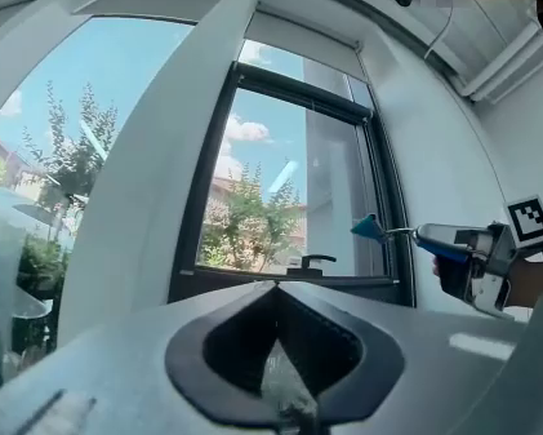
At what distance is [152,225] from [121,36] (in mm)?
1082

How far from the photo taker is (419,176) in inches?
24.60

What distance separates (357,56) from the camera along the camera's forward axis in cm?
97.3

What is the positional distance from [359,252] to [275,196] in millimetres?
453

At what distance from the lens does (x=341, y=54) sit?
904mm

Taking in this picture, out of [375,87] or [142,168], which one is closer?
[142,168]

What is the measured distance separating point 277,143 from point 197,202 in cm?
45.8

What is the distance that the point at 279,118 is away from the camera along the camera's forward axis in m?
0.812

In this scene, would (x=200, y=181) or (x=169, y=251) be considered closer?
(x=169, y=251)

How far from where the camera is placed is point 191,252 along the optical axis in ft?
1.522

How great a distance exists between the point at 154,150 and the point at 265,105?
2.211 feet

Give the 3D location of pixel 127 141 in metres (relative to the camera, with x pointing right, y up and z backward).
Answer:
(-0.201, 0.099, -0.220)

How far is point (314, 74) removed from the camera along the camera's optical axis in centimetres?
90.7

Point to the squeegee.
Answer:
[382,231]

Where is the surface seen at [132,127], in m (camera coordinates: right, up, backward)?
(-0.200, 0.122, -0.223)

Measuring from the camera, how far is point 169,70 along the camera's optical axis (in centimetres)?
27.3

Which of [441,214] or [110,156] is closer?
[110,156]

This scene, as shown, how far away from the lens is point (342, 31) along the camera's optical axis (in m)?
0.914
